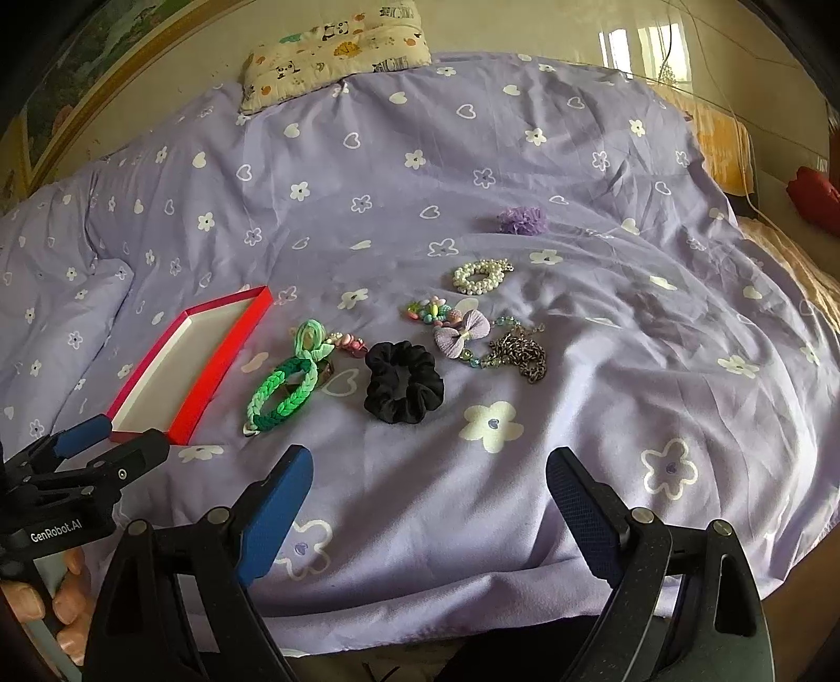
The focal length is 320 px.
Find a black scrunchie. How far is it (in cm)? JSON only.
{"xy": [424, 394], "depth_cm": 22.2}
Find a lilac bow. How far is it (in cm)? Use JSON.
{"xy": [450, 339], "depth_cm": 27.3}
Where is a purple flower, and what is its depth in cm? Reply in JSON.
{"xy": [523, 219], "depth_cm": 42.2}
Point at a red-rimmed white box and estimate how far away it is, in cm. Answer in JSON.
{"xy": [167, 392], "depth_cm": 34.1}
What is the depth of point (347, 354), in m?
0.313
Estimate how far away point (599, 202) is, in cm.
50.0
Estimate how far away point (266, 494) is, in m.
0.079
